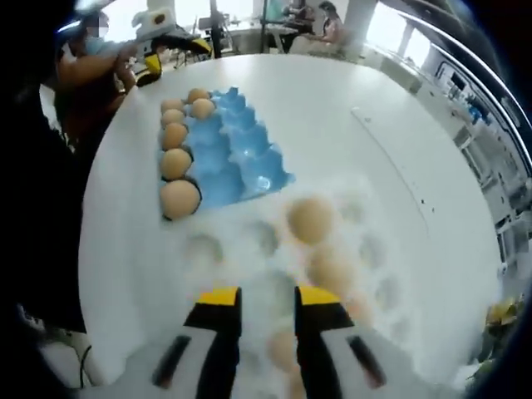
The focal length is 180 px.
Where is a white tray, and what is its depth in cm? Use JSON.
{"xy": [366, 249], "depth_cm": 15.2}
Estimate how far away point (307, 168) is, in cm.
21.9
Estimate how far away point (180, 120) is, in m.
0.200
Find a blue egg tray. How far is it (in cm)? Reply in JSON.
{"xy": [241, 157], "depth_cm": 18.2}
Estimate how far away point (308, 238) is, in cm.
14.2
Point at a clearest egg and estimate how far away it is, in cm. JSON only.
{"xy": [312, 218], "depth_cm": 14.2}
